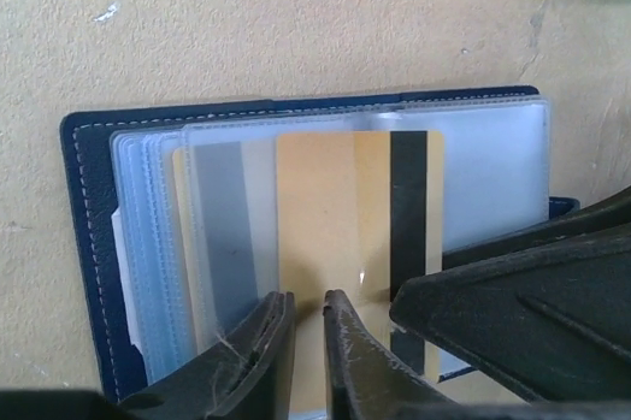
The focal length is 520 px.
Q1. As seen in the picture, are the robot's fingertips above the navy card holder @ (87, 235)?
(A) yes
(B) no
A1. B

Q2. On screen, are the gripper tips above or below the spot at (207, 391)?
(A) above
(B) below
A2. A

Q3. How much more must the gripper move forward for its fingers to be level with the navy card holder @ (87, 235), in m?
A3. 0.008 meters

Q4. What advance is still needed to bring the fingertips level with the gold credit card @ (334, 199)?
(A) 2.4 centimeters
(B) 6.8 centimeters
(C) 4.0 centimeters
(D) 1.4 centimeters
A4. A

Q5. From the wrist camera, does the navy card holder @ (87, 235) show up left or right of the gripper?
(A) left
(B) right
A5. A

